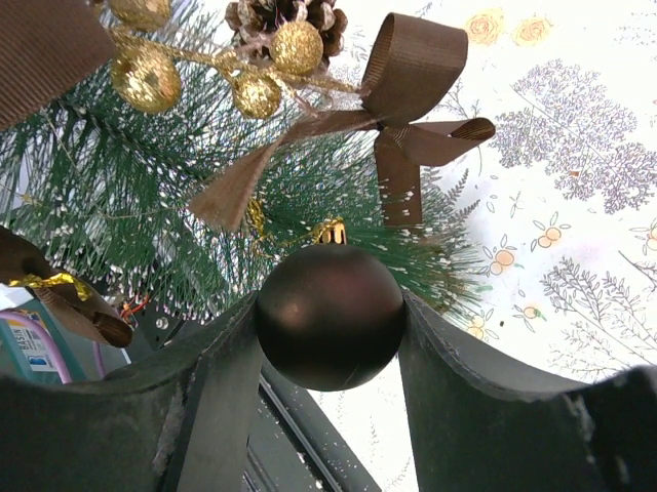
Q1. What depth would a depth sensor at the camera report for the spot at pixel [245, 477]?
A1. Around 14.6 inches.

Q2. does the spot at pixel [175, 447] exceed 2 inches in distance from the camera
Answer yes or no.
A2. Yes.

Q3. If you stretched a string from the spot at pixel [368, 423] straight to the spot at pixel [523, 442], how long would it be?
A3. Around 11.7 inches.

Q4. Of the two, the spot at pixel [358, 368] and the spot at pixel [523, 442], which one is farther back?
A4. The spot at pixel [358, 368].

